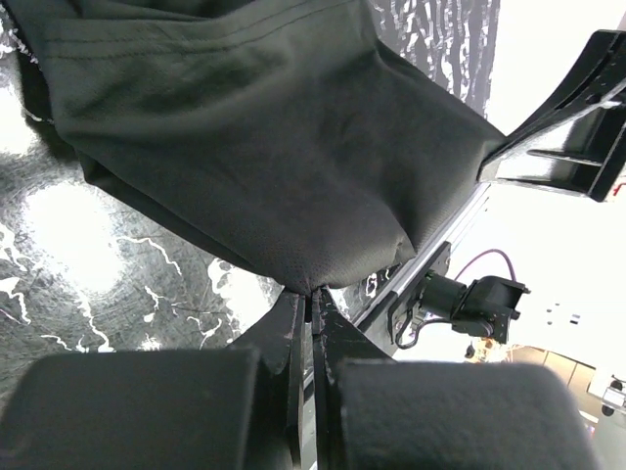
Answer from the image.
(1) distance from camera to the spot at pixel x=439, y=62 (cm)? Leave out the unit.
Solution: 46.5
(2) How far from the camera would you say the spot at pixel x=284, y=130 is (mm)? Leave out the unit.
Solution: 234
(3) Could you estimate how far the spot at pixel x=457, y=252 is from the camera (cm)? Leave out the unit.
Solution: 73.6
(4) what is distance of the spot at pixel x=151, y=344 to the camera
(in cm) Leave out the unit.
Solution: 25.7
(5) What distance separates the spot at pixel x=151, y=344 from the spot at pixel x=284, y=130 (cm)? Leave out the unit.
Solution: 16.7
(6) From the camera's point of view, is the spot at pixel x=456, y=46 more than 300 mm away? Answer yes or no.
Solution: yes
